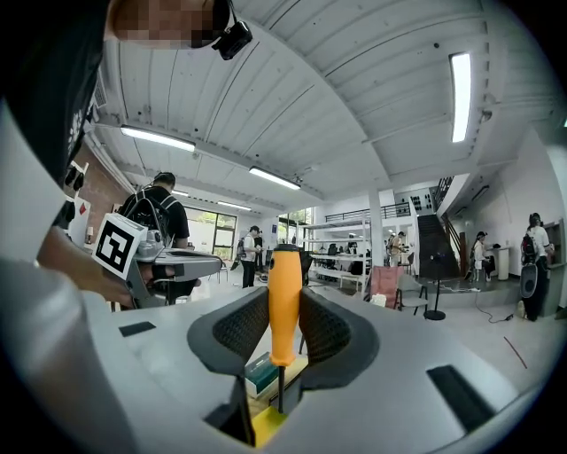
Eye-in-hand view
Q: Measured from the camera, is pixel column 398, row 163 farther than pixel column 231, row 277?
[a] Yes [b] No
A: b
Q: Measured from the camera, is pixel column 361, row 120 farther than pixel column 247, row 182?
[a] Yes [b] No
A: b
Q: Measured from the camera, is pixel column 277, row 198 farther than pixel column 348, row 173?
[a] No [b] Yes
A: b
Q: What distance is pixel column 213, row 144 from the camera at?
[a] 7 ft [b] 4 ft
A: a
Q: Find the distance between pixel column 361, row 120 and pixel column 213, row 144.
[a] 5 ft [b] 8 ft
A: b
